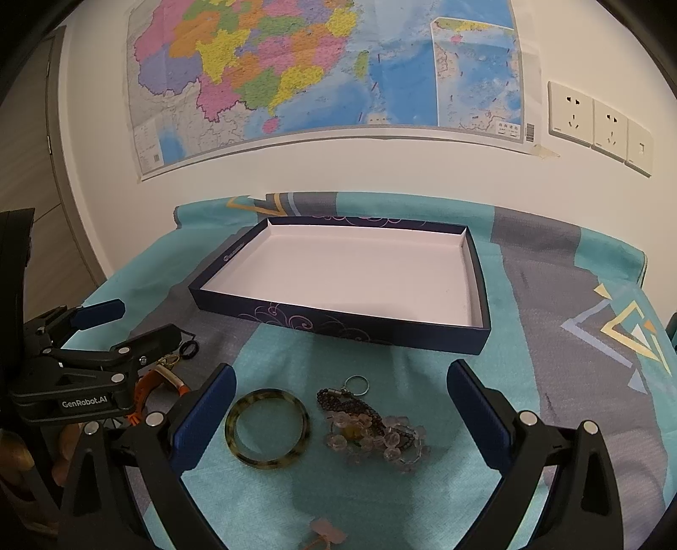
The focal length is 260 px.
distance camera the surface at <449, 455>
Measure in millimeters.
129 mm
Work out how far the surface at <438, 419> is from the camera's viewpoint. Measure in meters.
0.151 m
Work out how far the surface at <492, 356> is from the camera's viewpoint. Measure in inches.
7.3 in
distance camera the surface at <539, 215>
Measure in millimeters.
312 mm
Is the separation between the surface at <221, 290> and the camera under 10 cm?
Nope
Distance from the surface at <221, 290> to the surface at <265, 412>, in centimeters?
17.3 cm
